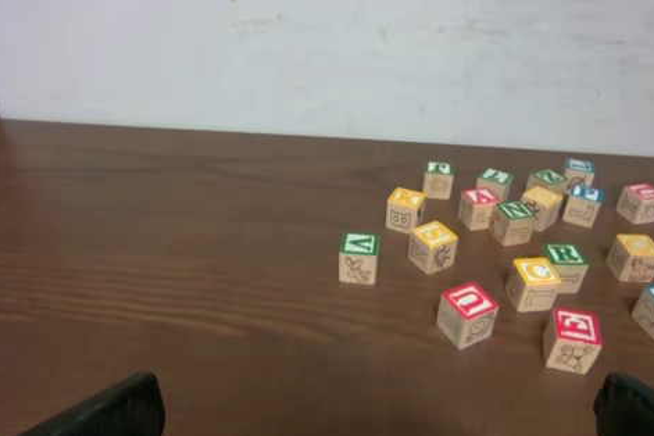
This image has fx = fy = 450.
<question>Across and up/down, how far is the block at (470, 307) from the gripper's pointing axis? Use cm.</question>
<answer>right by 6.6 centimeters, down by 10.8 centimeters</answer>
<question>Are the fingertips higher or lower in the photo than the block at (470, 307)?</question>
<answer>lower</answer>
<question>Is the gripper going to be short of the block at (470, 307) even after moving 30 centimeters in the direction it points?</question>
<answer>no</answer>
